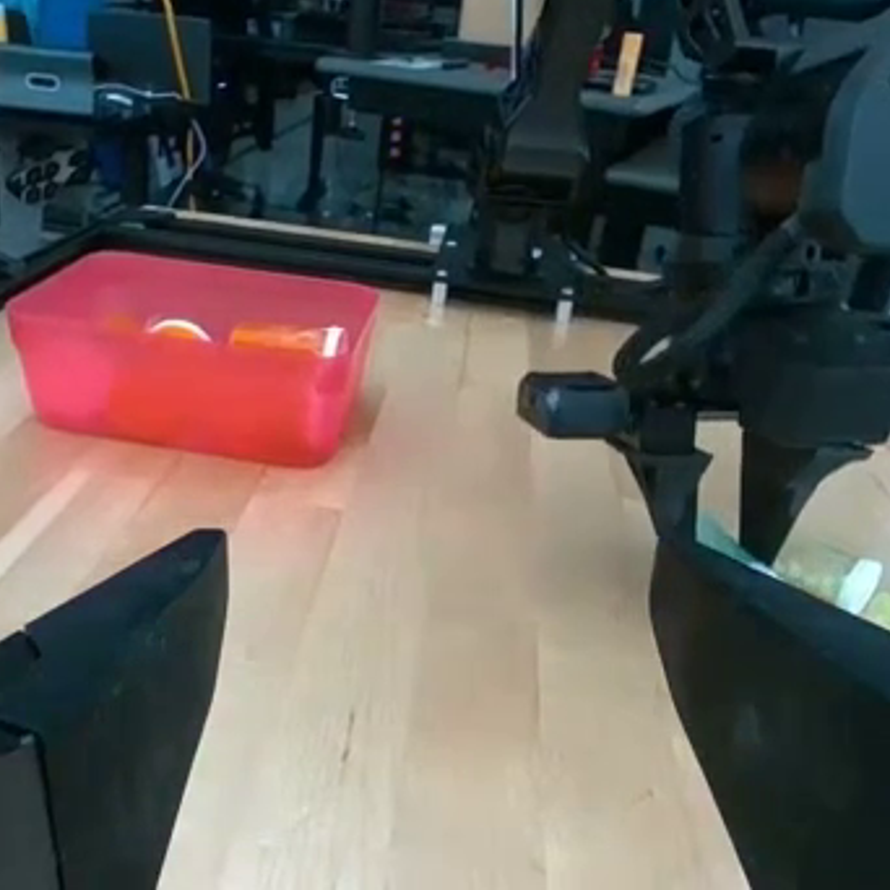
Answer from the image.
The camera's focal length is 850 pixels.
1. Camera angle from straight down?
61°.
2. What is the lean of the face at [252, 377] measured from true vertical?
6°.
